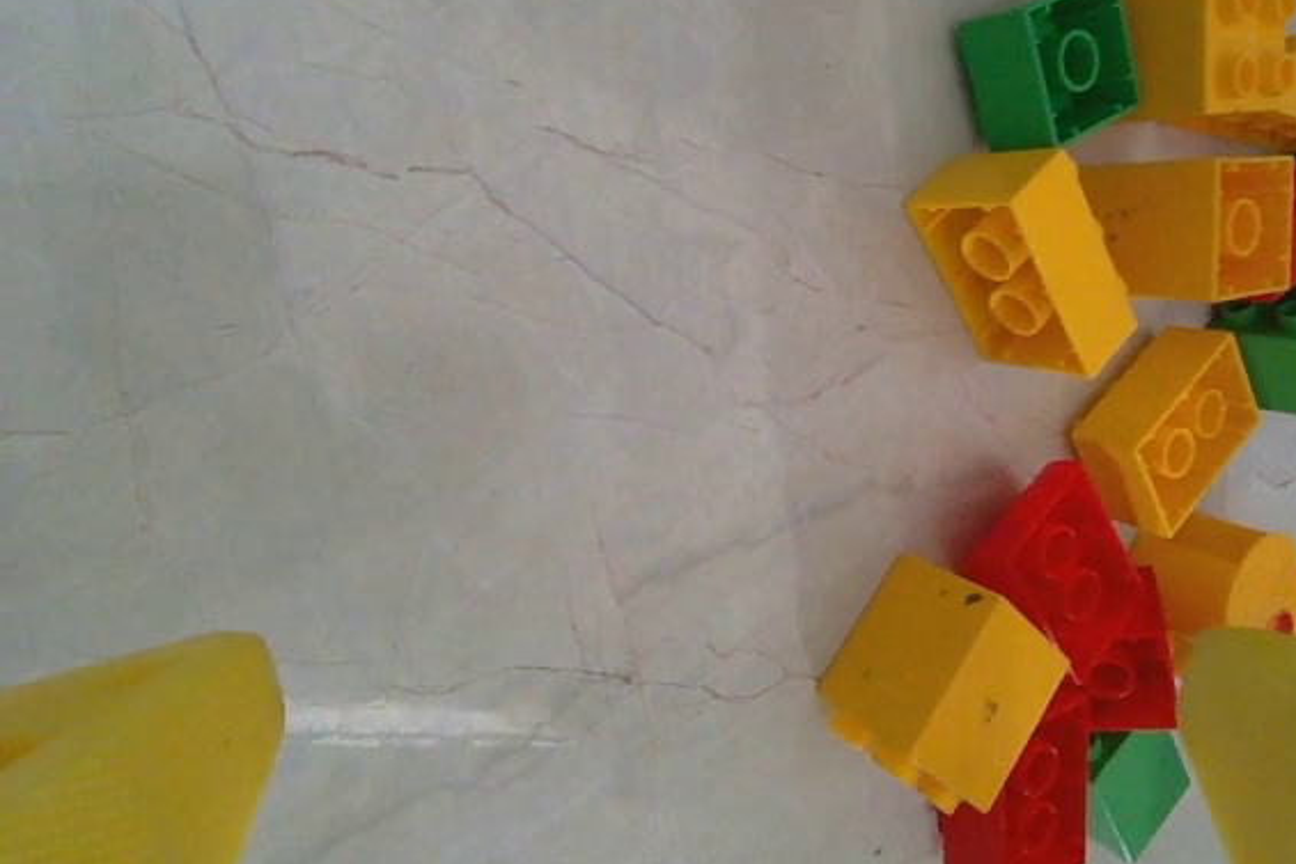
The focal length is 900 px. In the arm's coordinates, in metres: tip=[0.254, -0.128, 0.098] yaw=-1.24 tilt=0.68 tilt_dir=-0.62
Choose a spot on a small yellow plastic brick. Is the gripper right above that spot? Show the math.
Small yellow plastic brick: at (941, 681)
Where the gripper would land: (476, 507)
Offset right in the picture ≈ 0.087 m
Offset up in the picture ≈ -0.043 m
Picture right, in the arm's axes = (cos(yaw), sin(yaw)) = (cos(-1.24), sin(-1.24)) = (0.325, -0.946)
Picture up, in the arm's axes = (-sin(yaw), cos(yaw)) = (0.946, 0.325)
Move = offset right × picture right + offset up × picture up = 0.087 × (0.325, -0.946) + (-0.043) × (0.946, 0.325) = (-0.012, -0.096) m
New position = tip + move = (0.254, -0.128) + (-0.012, -0.096) = (0.242, -0.224) m
Length of the move = √((-0.012)² + (-0.096)²) = 0.097 m
Lined up (within 0.02 m)? 0.097 ≥ 0.02, so no
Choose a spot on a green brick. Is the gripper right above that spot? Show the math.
Green brick: at (1051, 72)
Where the gripper would land: (476, 507)
Offset right in the picture ≈ 0.121 m
Offset up in the picture ≈ 0.084 m
Picture right, in the arm's axes = (cos(yaw), sin(yaw)) = (cos(-1.24), sin(-1.24)) = (0.325, -0.946)
Picture up, in the arm's axes = (-sin(yaw), cos(yaw)) = (0.946, 0.325)
Move = offset right × picture right + offset up × picture up = 0.121 × (0.325, -0.946) + 0.084 × (0.946, 0.325) = (0.119, -0.087) m
New position = tip + move = (0.254, -0.128) + (0.119, -0.087) = (0.373, -0.215) m
Length of the move = √(0.119² + (-0.087)²) = 0.147 m
Lined up (within 0.02 m)? 0.147 ≥ 0.02, so no
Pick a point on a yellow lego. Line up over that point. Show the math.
Yellow lego: at (1164, 429)
Where the gripper would land: (476, 507)
Offset right in the picture ≈ 0.172 m
Offset up in the picture ≈ -0.001 m
Picture right, in the arm's axes = (cos(yaw), sin(yaw)) = (cos(-1.24), sin(-1.24)) = (0.325, -0.946)
Picture up, in the arm's axes = (-sin(yaw), cos(yaw)) = (0.946, 0.325)
Move = offset right × picture right + offset up × picture up = 0.172 × (0.325, -0.946) + (-0.001) × (0.946, 0.325) = (0.055, -0.163) m
New position = tip + move = (0.254, -0.128) + (0.055, -0.163) = (0.309, -0.291) m
Length of the move = √(0.055² + (-0.163)²) = 0.172 m
Lined up before the move (within 0.02 m)? 0.172 ≥ 0.02, so no
